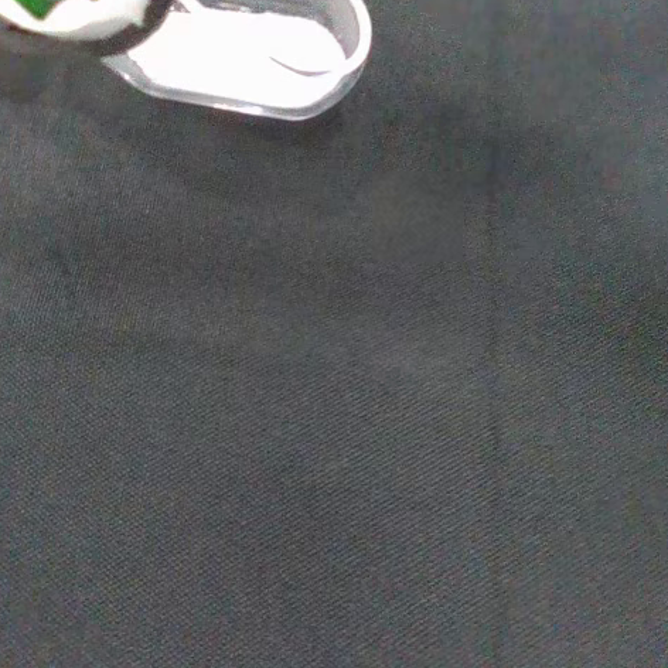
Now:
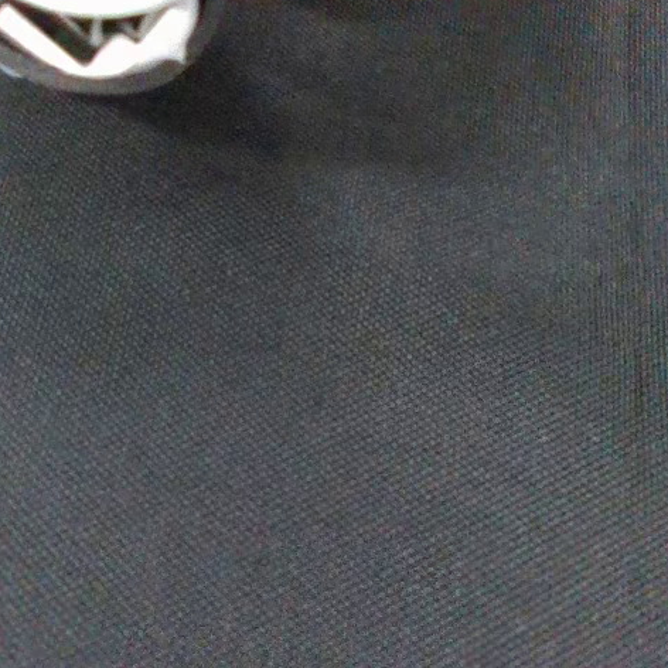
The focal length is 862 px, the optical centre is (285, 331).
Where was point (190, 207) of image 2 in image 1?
[199, 340]
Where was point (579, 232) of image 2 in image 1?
[456, 339]
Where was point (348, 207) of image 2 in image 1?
[303, 332]
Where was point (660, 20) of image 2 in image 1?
[513, 179]
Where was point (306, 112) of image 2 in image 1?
[272, 267]
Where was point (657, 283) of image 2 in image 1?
[507, 371]
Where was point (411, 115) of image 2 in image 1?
[342, 263]
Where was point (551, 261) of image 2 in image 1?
[437, 360]
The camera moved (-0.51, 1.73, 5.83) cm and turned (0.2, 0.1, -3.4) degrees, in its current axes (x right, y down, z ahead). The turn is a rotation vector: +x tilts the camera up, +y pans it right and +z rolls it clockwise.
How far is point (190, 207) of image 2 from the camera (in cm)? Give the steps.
Match in image 1: (199, 340)
Lens distortion: small
Corrected for the turn = (199, 340) rotated by (-0.2, -0.1, 3.4) degrees = (197, 338)
Parallax in y = 338 - 207 = 131 px
Pixels from centre = 338 - 331 = 7 px
Depth = (focal length * move down - pixels from centre * move ahead) / parallax = (862 * 1.73 - 7 * 5.83) / 131 = (1491.26 - 40.81) / 131 = 1450.45 / 131 = 11.1 cm
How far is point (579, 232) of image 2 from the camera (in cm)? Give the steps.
Match in image 1: (456, 339)
Lens distortion: small
Corrected for the turn = (456, 339) rotated by (-0.2, -0.1, 3.4) degrees = (454, 352)
Parallax in x = 454 - 579 = -125 px
Pixels from centre = 454 - 285 = 169 px
Depth = (focal length * move right - pixels from centre * move ahead) / parallax = (862 * (-0.51) - 169 * 5.83) / (-125) = (-439.62 - 985.27) / (-125) = -1424.89 / (-125) = 11.4 cm
